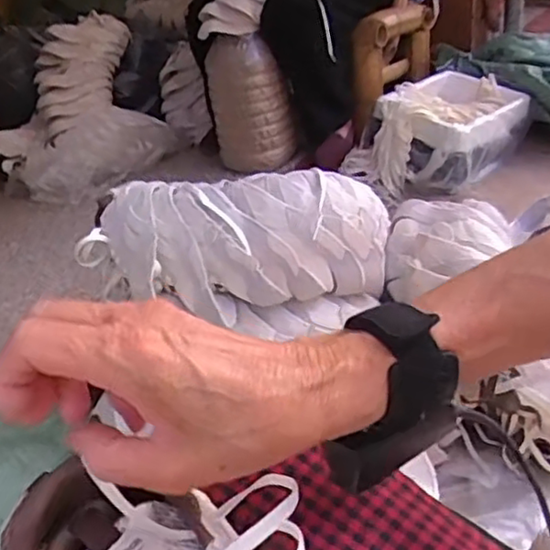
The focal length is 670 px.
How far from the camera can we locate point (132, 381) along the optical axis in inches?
10.45

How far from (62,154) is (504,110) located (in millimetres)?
1063

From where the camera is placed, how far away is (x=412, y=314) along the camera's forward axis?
307mm

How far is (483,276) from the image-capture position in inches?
12.96

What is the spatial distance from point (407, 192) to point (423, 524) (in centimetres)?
124.4

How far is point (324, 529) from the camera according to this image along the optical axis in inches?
14.32

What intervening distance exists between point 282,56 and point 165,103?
1.601ft

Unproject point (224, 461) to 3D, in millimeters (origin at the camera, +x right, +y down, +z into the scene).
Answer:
(-21, 78, 280)

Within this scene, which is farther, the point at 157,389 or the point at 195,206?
the point at 195,206

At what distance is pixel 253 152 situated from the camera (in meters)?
1.645

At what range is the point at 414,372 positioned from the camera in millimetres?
297

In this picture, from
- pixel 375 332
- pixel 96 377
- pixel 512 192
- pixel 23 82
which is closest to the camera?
pixel 96 377

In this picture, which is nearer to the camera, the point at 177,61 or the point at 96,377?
the point at 96,377

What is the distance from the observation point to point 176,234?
2.503 feet

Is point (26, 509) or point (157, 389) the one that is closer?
point (157, 389)

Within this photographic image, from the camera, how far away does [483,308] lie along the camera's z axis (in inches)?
12.40

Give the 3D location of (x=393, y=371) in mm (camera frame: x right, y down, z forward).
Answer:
(53, 43, 296)

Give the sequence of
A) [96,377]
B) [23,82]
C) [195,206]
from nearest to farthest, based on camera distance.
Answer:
[96,377]
[195,206]
[23,82]

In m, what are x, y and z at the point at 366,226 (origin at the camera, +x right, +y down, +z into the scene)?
(0.117, -0.062, 0.848)

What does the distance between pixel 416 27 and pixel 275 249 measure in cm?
126.0

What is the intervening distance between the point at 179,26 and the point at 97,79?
1.733 ft

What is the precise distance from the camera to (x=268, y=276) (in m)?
0.754

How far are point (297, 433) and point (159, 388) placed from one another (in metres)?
0.062
